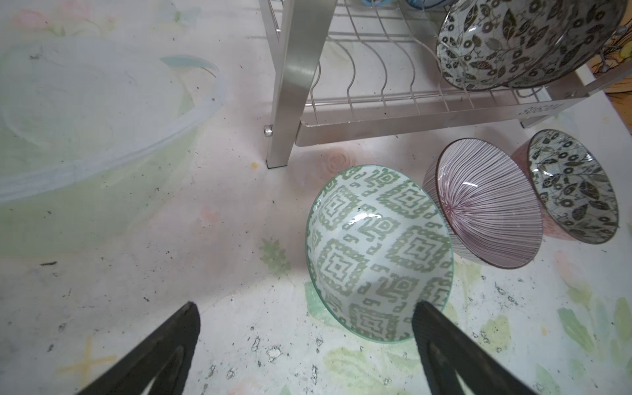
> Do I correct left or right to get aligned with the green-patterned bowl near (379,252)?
The side of the gripper that the green-patterned bowl near (379,252) is on is the right.
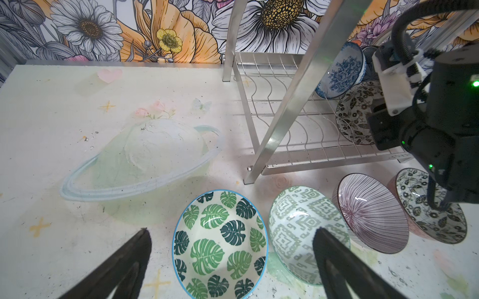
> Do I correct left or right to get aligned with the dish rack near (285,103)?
The side of the gripper that the dish rack near (285,103) is on is the right.
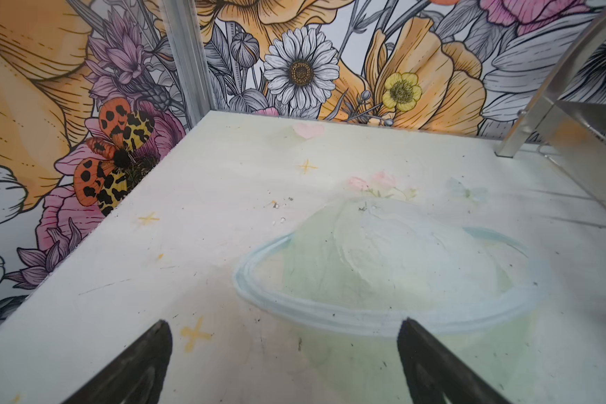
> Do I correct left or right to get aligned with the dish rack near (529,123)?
The side of the gripper that the dish rack near (529,123) is on is the right.
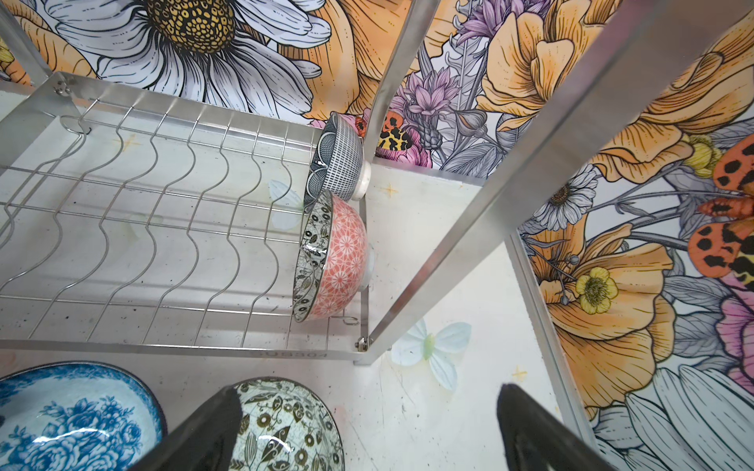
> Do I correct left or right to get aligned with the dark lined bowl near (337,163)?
The side of the gripper that the dark lined bowl near (337,163) is on is the left.
